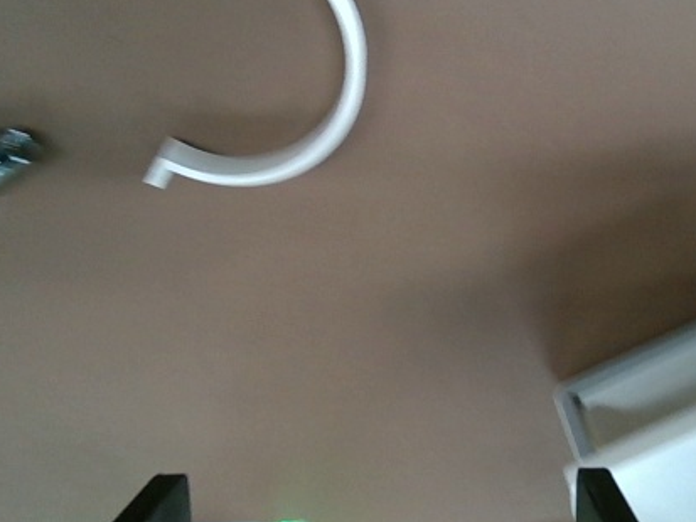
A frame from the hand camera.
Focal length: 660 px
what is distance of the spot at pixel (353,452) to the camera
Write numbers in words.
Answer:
Sixty centimetres.
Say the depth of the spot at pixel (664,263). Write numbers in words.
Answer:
Forty-eight centimetres.
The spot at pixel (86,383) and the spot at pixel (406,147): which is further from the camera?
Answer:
The spot at pixel (86,383).
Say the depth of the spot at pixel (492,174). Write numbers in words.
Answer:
Forty-four centimetres.
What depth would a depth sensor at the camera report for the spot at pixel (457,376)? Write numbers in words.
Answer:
Fifty-five centimetres.
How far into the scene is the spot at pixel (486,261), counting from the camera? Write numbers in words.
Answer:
Forty-eight centimetres.
